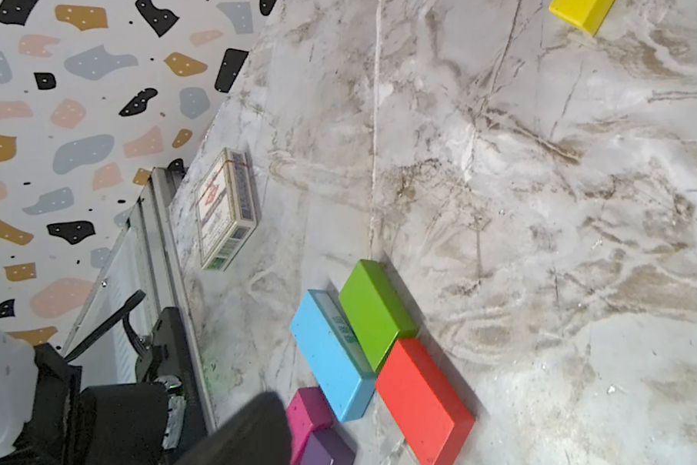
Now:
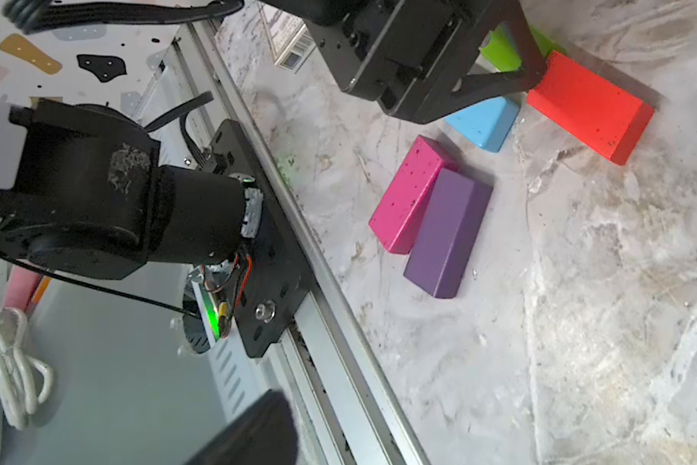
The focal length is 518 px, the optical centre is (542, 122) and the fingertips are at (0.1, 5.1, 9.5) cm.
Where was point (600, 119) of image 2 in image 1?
[425, 429]
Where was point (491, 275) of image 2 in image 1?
out of view
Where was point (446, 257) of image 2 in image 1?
out of view
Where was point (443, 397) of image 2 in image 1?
out of view
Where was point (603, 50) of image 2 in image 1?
[444, 338]
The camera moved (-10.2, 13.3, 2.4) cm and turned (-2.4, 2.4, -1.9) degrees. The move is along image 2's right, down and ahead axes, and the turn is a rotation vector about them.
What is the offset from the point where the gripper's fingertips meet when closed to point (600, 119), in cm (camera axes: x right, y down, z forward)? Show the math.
In image 1: (425, 429)
Lens distortion: small, but non-square pixels can throw off triangulation
Estimated depth ≈ 24.0 cm
Right of the camera = (x - centre x) · depth / focal length = (600 - 542) · 24.0 / 518 = 2.7 cm
Down from the camera = (y - centre y) · depth / focal length = (119 - 122) · 24.0 / 518 = -0.1 cm
Offset = (right, down, depth) - fingertips = (2.7, -0.1, 24.0) - (0.1, 5.1, 9.5) = (2.6, -5.2, 14.5) cm
Between the fingers? no
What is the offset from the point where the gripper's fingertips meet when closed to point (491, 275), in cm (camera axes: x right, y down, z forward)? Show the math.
In image 1: out of view, so can't triangulate
Estimated depth ≈ 27.0 cm
Right of the camera ≈ -2.6 cm
Down from the camera ≈ 7.4 cm
Offset = (right, down, depth) - fingertips = (-2.6, 7.4, 27.0) - (0.1, 5.1, 9.5) = (-2.7, 2.3, 17.5) cm
Between the fingers? no
